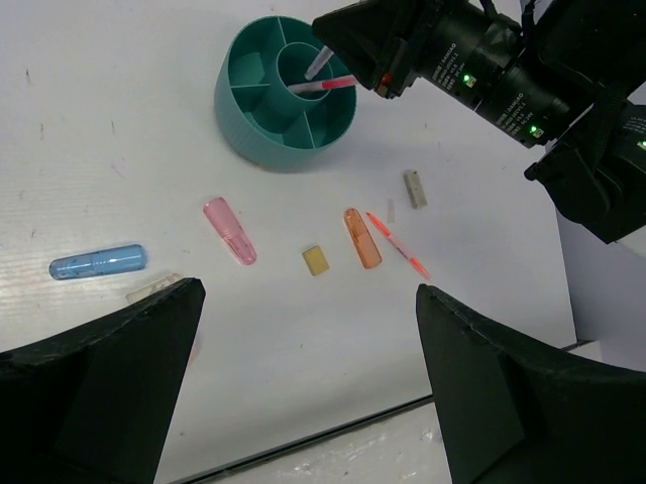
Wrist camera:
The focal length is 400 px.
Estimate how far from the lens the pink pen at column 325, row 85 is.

around 40.2 cm

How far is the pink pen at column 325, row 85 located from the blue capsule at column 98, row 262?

around 28.9 cm

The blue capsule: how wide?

around 2.4 cm

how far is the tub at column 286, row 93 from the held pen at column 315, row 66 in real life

around 4.1 cm

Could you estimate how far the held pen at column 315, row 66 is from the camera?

around 39.5 cm

